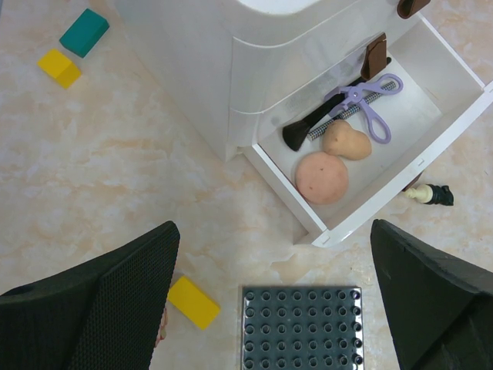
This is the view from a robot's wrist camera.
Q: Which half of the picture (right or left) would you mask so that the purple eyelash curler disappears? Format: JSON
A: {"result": "right"}
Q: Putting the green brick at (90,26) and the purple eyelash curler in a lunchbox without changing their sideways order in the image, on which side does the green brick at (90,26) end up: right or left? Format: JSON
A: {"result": "left"}
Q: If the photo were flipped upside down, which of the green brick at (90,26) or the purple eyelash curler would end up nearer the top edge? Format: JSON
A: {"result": "the purple eyelash curler"}
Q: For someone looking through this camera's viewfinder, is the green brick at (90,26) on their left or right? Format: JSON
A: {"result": "left"}
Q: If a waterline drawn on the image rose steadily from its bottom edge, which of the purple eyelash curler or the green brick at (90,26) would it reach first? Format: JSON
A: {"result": "the purple eyelash curler"}
